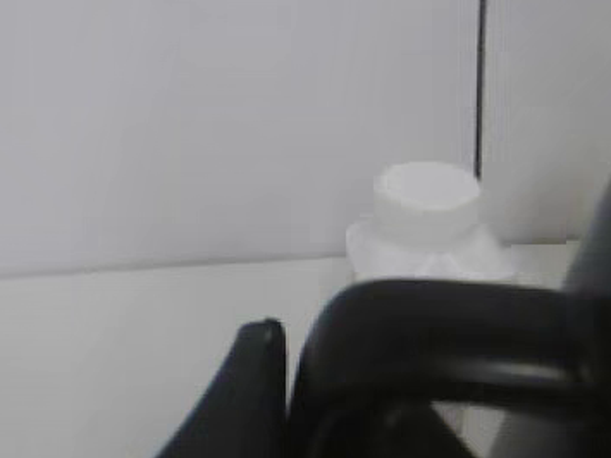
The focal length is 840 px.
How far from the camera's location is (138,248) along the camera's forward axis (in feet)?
1.627

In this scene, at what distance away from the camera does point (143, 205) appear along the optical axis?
483 mm

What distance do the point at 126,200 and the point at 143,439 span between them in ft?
0.505

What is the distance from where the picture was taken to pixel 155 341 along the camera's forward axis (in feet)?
1.428

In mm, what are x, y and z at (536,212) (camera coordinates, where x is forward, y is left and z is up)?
(497, -134, 10)

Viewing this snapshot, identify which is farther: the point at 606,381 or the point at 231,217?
the point at 231,217

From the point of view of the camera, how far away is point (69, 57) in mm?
440

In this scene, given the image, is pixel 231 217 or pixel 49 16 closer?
pixel 49 16

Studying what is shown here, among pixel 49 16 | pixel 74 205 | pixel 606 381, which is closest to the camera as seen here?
pixel 606 381

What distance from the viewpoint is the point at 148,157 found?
0.469 meters

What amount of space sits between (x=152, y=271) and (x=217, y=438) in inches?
16.32

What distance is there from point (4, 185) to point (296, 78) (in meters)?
0.175

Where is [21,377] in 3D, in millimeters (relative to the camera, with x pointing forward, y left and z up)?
(416, 137, -71)

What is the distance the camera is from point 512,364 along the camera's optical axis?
0.091 metres

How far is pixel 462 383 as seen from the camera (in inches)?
3.56

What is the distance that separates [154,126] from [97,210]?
0.063m

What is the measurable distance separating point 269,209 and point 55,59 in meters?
0.144

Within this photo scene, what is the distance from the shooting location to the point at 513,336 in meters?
0.094

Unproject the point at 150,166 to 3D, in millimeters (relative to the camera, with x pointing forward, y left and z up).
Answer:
(472, 87, 35)

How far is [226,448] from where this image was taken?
8.6cm

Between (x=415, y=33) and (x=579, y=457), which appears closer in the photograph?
(x=579, y=457)

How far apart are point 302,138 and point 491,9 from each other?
122mm

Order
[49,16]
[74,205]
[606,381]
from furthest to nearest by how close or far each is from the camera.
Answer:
[74,205], [49,16], [606,381]
